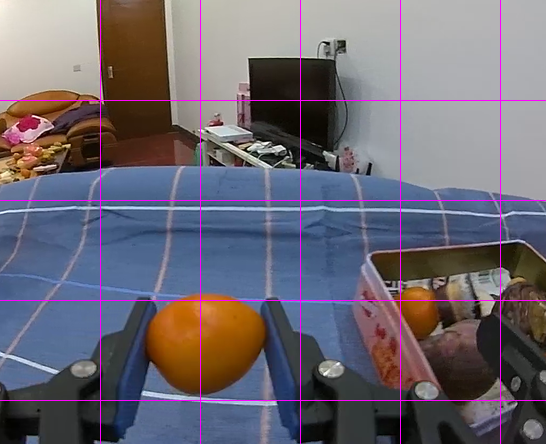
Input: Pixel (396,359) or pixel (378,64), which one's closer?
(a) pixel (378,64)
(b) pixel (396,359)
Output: b
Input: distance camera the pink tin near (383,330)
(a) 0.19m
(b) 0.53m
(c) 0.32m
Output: a
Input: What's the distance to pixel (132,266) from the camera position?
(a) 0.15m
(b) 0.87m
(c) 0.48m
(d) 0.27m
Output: d
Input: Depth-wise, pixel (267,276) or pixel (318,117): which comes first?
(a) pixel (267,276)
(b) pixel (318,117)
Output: a
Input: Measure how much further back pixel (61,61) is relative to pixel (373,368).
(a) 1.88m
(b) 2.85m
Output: b
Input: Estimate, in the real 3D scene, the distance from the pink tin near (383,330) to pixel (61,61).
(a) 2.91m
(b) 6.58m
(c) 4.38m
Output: c
